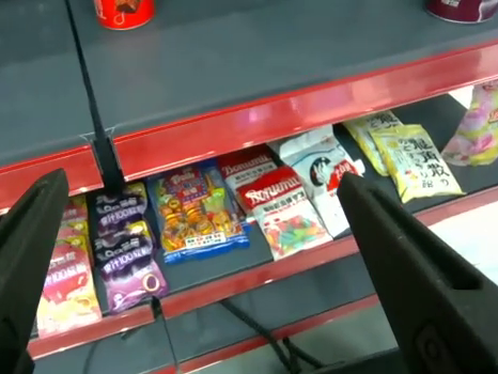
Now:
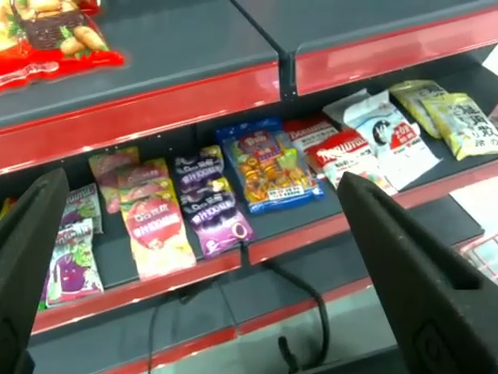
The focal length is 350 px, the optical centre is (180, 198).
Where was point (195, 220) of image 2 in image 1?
[105, 269]
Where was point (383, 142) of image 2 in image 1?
[319, 183]
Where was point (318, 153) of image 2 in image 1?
[247, 194]
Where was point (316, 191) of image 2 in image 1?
[240, 239]
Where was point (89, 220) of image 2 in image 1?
out of view
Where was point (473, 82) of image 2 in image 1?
[436, 109]
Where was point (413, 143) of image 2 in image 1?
hidden
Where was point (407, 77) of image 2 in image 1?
hidden
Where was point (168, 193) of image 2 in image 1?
[78, 239]
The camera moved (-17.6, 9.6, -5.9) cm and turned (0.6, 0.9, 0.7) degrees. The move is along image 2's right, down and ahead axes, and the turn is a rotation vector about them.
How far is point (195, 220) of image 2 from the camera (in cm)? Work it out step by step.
In image 1: (105, 269)
Lens distortion: small
Without the rotation = (105, 269) rotated by (-0.6, -0.9, -0.7) degrees = (100, 274)
Parallax in x = 100 − 195 = -95 px
Pixels from centre = 100 − 180 = -80 px
Depth = (focal length × move right − pixels from centre × move ahead) ÷ parallax = (350 × (-17.6) − (-80) × (-5.9)) ÷ (-95) = (-6160 − 472) ÷ (-95) = -6632 ÷ (-95) = 69.8 cm
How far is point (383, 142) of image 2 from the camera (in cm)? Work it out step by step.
In image 1: (319, 183)
Lens distortion: small
Without the rotation = (319, 183) rotated by (-0.6, -0.9, -0.7) degrees = (312, 185)
Parallax in x = 312 − 383 = -71 px
Pixels from centre = 312 − 180 = 132 px
Depth = (focal length × move right − pixels from centre × move ahead) ÷ parallax = (350 × (-17.6) − 132 × (-5.9)) ÷ (-71) = (-6160 − (-778.8)) ÷ (-71) = -5381.2 ÷ (-71) = 75.8 cm
